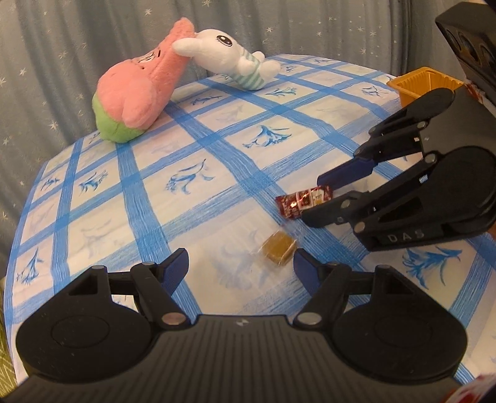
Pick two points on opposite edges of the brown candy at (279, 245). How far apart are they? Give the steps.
Real span ≈ 2.3 cm
Opposite edges: (270, 260), (288, 234)
Span in pixels = √((288 - 270)² + (260 - 234)²) = 32 px
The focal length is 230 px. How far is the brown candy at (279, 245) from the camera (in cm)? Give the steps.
Depth = focal length × real span / span in pixels = 230 × 2.3 / 32 = 16.5 cm
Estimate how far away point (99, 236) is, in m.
0.214
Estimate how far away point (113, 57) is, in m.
0.486
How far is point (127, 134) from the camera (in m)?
0.330
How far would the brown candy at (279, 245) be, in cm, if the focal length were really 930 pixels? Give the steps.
Depth = focal length × real span / span in pixels = 930 × 2.3 / 32 = 66.8 cm
